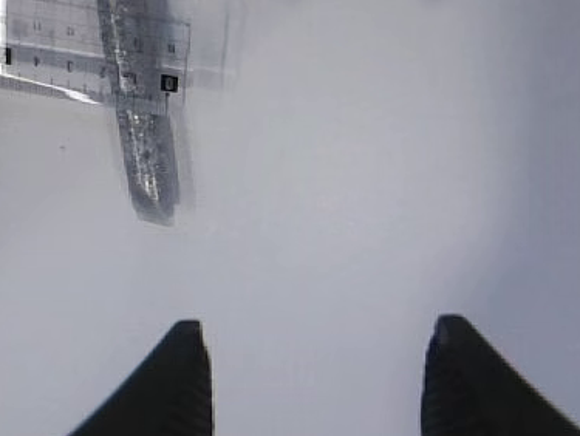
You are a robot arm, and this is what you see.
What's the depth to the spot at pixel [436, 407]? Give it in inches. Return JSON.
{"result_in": 4.3}
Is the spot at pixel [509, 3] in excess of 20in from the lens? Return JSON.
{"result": false}
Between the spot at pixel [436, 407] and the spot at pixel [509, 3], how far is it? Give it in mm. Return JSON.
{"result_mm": 149}
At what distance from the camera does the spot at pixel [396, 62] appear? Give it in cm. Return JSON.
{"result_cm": 23.1}
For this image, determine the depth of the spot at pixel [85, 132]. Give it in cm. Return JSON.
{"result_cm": 25.2}
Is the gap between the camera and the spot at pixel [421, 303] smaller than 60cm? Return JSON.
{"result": true}
